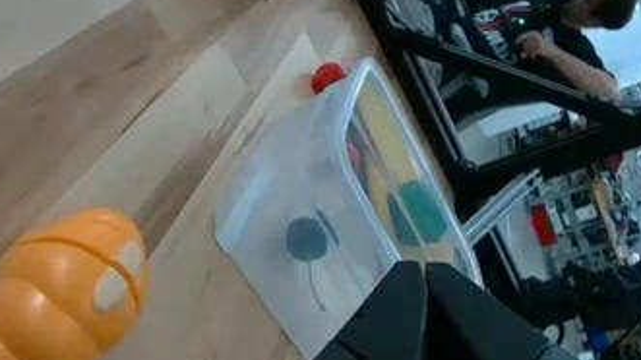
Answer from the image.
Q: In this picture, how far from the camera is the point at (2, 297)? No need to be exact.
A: 19 cm
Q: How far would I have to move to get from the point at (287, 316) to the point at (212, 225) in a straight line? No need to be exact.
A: 6 cm
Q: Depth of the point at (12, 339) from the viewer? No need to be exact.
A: 19 cm
